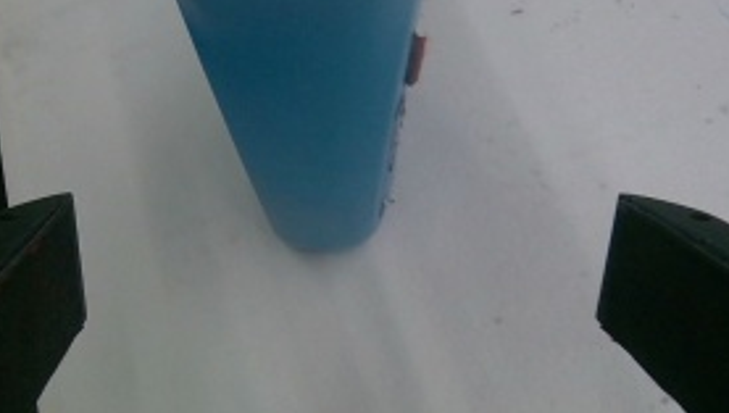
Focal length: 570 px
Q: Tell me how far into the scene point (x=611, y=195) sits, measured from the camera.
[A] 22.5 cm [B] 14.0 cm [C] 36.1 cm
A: [A]
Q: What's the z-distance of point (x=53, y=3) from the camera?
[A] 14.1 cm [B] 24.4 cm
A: [B]
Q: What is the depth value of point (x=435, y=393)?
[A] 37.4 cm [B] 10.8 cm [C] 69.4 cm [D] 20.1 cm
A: [D]
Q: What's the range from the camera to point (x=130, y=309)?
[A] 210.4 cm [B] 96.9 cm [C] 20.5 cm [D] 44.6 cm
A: [C]
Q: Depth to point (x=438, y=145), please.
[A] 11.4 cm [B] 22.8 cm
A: [B]
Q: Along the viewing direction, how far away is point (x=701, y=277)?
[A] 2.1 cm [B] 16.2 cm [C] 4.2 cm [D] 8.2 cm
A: [D]
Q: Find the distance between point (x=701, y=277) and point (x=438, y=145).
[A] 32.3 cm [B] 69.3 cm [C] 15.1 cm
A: [C]
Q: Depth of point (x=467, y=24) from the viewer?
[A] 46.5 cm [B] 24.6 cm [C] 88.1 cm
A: [B]
